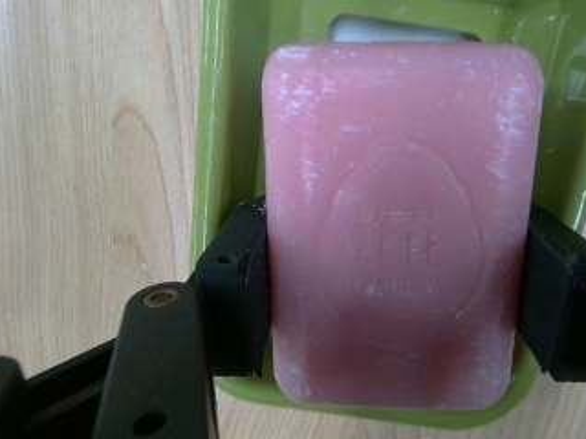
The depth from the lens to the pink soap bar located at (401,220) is 67 millimetres.
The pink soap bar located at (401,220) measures 47 millimetres across.
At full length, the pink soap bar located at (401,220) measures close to 66 millimetres.
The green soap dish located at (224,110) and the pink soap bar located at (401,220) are 50 millimetres apart.
